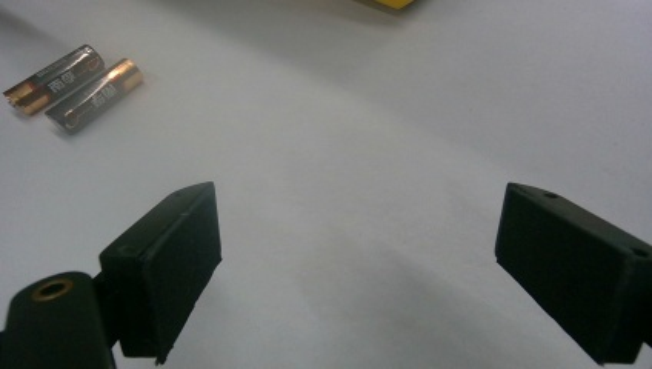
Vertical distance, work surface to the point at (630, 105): 0 cm
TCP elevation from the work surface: 3 cm
